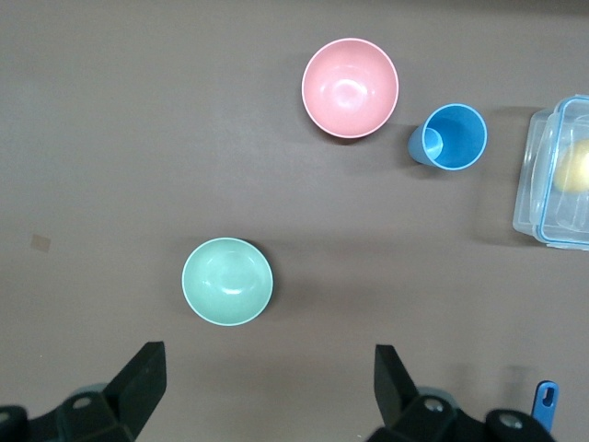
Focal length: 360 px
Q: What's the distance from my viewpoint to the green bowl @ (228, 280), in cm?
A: 57.5cm.
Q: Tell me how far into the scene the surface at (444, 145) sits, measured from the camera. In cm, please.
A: I'd estimate 54.5cm.
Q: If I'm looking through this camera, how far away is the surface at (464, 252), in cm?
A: Close to 57.5cm.
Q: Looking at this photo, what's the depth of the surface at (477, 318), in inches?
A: It's about 23.1in away.
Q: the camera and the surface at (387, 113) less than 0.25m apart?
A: No
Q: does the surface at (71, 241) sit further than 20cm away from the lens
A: Yes
